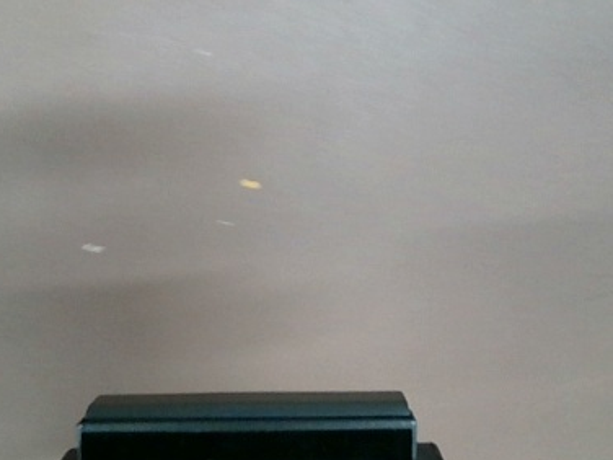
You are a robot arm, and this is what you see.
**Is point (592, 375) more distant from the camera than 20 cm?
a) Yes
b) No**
a

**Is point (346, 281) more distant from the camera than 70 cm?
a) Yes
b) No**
b

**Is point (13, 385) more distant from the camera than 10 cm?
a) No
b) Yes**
b

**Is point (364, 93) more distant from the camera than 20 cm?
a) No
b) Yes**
b

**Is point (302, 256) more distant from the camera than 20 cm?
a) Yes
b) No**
a

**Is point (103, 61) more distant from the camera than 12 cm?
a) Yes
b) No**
a

